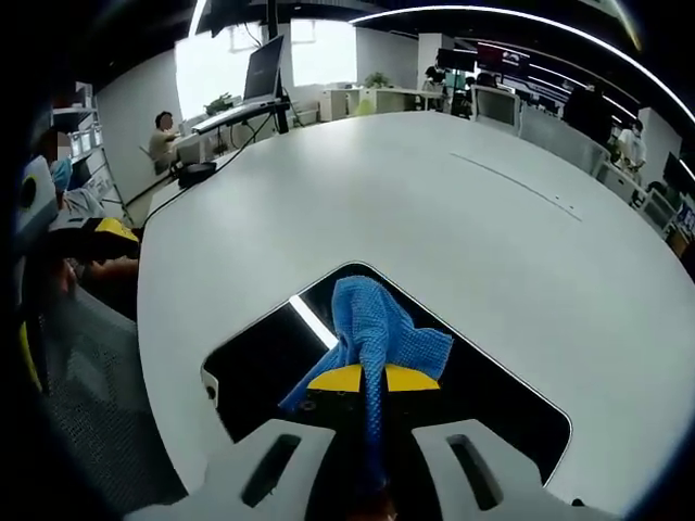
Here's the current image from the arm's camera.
- Judging from the image, how far is the blue cleaning cloth at (x=375, y=331) from the surface at (x=373, y=293)? In cm, please.
- Somewhere around 2.8 cm.
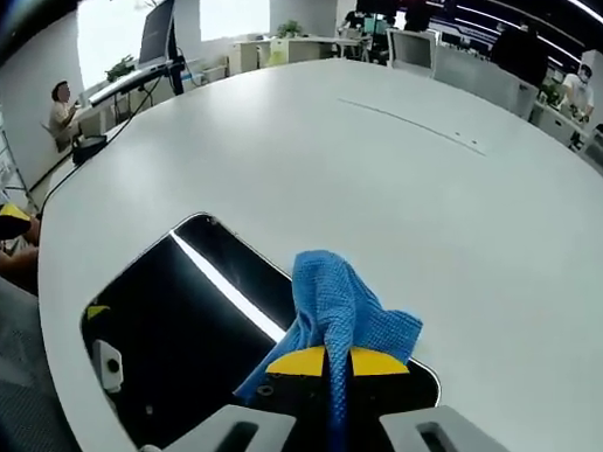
- Judging from the image, how far is the table at (x=403, y=188) from the surface at (x=290, y=137)? In cm, please.
- Somewhere around 16.4 cm.
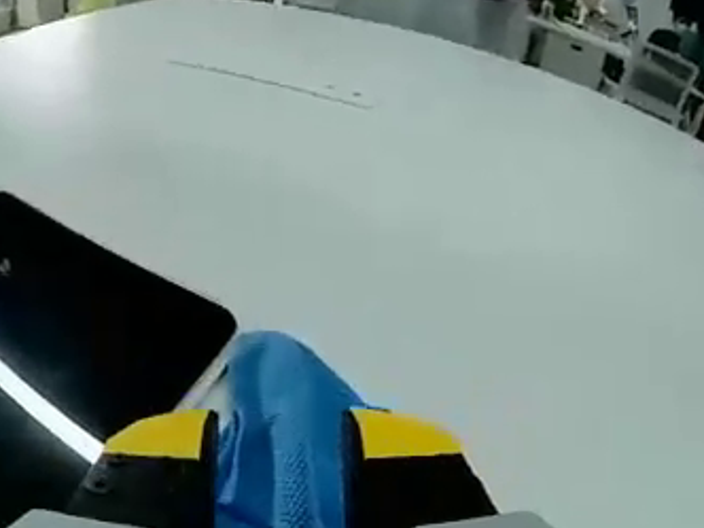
- Judging from the image, how far is the surface at (x=444, y=440) from the cloth at (x=270, y=461)? In cm, please.
- Somewhere around 7.5 cm.
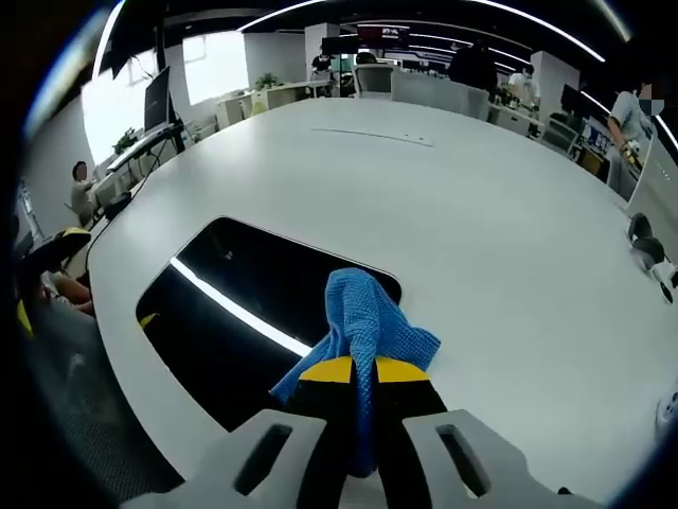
- Judging from the image, how far is the blue cloth at (x=366, y=318) from the surface at (x=207, y=200)? In cm, please.
- Somewhere around 29.0 cm.
